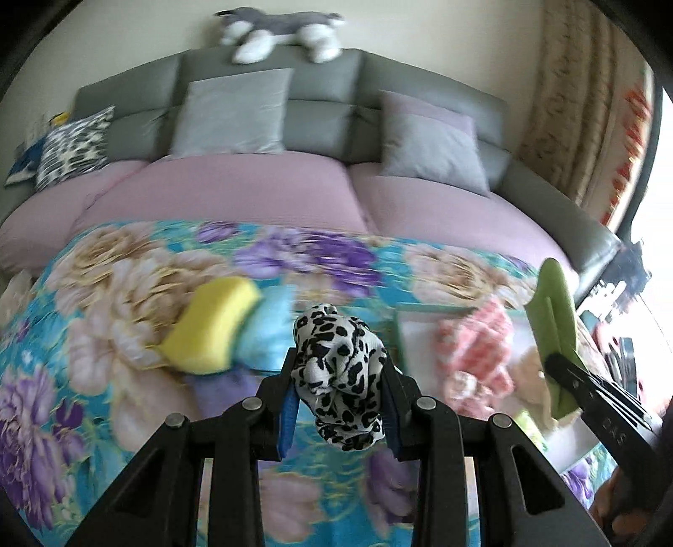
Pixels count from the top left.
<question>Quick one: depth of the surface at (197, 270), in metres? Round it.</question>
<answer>0.30</answer>
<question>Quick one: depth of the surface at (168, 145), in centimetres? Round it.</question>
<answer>77</answer>
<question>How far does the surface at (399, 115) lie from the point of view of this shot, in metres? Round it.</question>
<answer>0.71</answer>
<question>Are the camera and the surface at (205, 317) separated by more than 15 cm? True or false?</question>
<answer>true</answer>
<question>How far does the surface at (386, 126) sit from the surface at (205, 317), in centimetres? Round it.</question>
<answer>84</answer>
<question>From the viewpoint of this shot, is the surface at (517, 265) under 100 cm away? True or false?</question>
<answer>true</answer>
